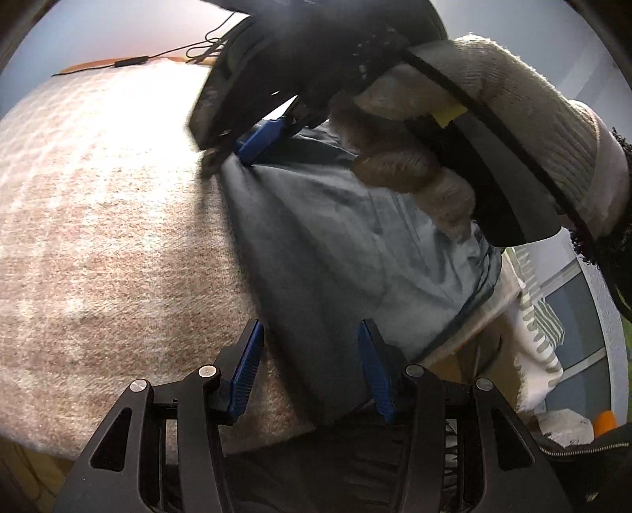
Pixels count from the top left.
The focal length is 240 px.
Measured from the camera, the farther of the spot at (x=181, y=312) and the spot at (x=266, y=147) is the spot at (x=266, y=147).
Measured point to point, the spot at (x=266, y=147) and the spot at (x=394, y=319) are 17.2 cm apart.
Of the spot at (x=394, y=319) and the spot at (x=474, y=311), the shallower in depth is the spot at (x=394, y=319).
Straight-line distance, the spot at (x=295, y=145) to the spot at (x=454, y=320): 24.4 cm.
The z-distance from the camera to the spot at (x=196, y=248) is 13.8 cm.
The camera depth at the spot at (x=295, y=145) is 23.4 cm.
Along the camera's viewing axis, the spot at (x=454, y=320) is 21.0 cm out.
